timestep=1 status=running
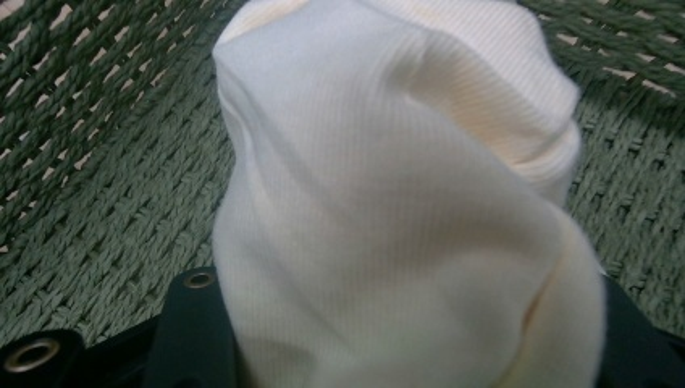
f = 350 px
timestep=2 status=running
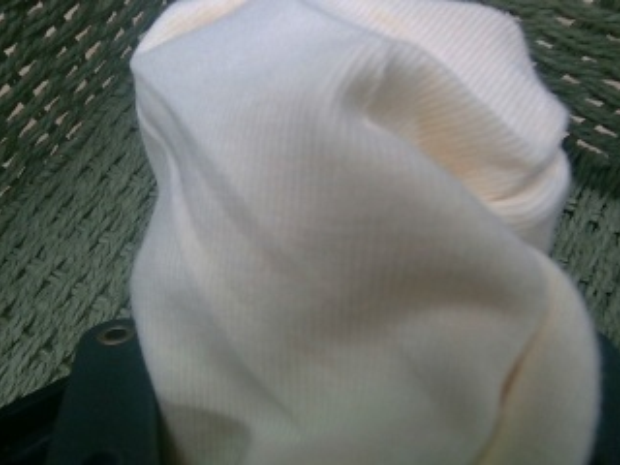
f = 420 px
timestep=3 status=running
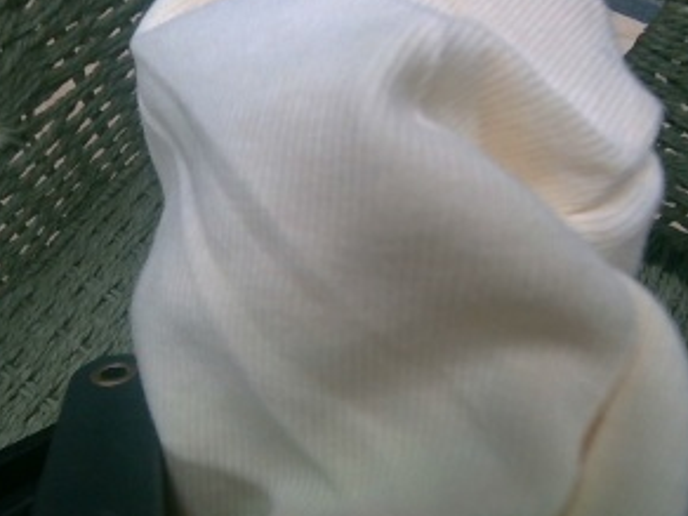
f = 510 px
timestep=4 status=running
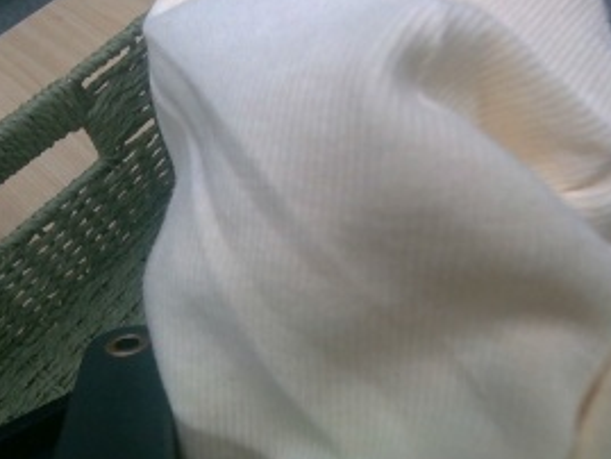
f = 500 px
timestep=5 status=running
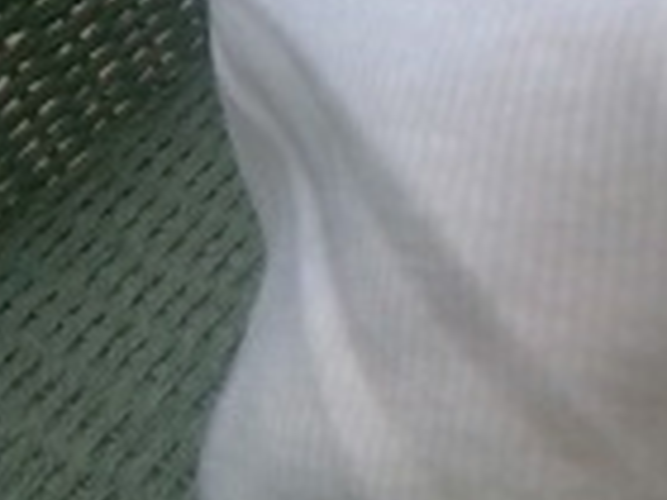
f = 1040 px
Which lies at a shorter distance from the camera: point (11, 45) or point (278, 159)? Point (278, 159) sits closer.
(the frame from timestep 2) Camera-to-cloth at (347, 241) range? About 2.3in.
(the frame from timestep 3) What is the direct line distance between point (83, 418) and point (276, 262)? Roughly 1.4in in a straight line.
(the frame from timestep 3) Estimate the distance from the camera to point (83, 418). Somewhere near 2.6in.
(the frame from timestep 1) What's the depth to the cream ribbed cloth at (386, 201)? The depth is 2.3in.
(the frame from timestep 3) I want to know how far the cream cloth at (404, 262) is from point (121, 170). roughly 8.5in
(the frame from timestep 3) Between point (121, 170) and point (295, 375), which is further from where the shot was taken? Point (121, 170) is more distant.
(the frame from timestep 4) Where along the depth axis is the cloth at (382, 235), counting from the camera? Its depth is about 2.3in.
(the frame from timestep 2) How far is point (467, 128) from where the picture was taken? Its depth is about 2.5in.
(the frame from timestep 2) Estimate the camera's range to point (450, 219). Its depth is about 2.3in.
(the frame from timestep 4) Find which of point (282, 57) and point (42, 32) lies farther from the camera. The more distant is point (42, 32).
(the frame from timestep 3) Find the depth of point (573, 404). Depth: 2.6in.
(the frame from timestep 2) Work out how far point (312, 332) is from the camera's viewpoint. 2.4in or so.
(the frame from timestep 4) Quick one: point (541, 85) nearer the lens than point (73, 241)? yes
